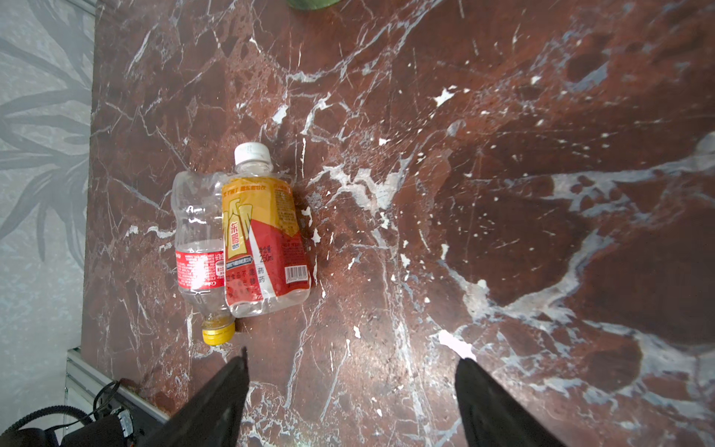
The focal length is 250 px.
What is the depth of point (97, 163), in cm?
50.0
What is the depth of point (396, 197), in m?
0.190
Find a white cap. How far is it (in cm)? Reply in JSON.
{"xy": [249, 151], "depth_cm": 21.6}
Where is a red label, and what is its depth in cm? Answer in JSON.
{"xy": [199, 267], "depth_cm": 22.3}
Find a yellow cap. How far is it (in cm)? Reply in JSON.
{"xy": [219, 336], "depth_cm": 25.1}
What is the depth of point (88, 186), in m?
0.522
